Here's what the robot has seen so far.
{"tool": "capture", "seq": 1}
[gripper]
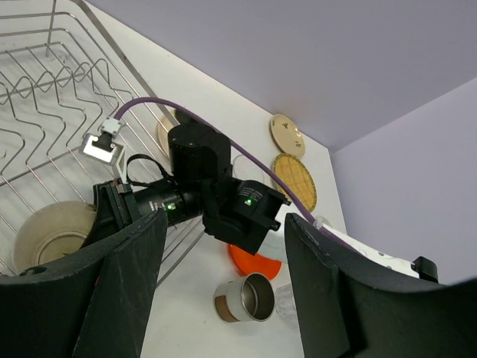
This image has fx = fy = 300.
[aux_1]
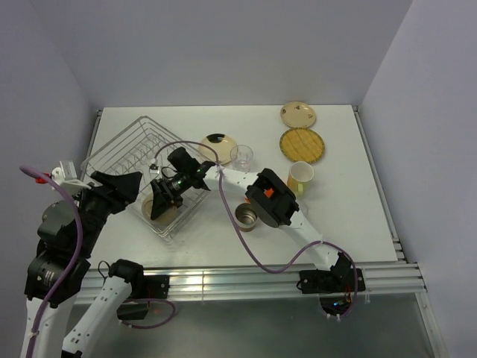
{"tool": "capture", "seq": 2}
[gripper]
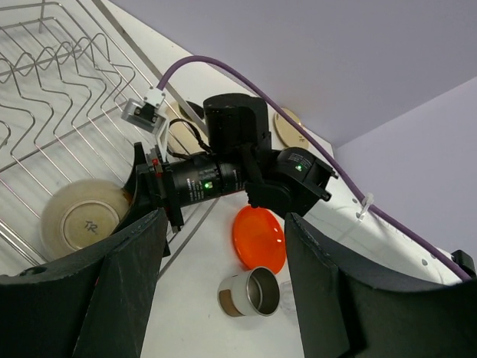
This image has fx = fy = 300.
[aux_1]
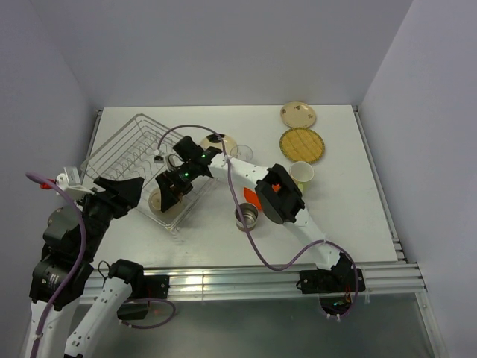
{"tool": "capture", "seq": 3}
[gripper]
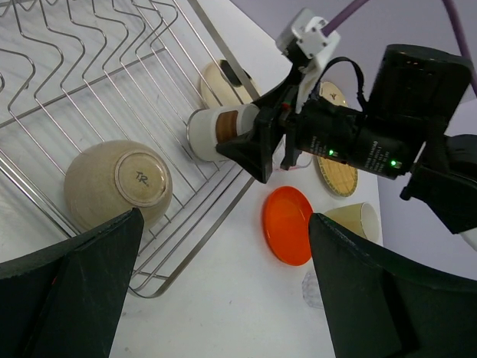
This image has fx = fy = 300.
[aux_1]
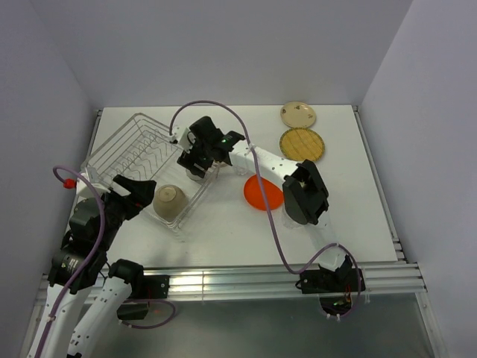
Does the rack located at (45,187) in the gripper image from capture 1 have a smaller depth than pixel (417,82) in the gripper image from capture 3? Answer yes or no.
no

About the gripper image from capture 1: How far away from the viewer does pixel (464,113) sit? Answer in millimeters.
833 mm

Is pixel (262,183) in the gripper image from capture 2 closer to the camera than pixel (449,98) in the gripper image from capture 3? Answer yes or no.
no

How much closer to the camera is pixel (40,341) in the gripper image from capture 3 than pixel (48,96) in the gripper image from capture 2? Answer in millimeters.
378 mm

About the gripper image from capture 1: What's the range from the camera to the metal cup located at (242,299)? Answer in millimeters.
466 mm

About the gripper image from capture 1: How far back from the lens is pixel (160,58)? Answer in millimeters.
688 mm

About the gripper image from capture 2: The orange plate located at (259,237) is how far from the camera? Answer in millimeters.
635 mm

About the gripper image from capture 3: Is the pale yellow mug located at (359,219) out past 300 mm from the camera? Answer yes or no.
yes

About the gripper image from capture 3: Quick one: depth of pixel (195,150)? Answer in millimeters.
405 mm

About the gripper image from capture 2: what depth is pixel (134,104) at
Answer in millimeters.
323 mm

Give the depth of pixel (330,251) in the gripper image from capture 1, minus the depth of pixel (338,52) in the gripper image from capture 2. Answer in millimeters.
-654 mm

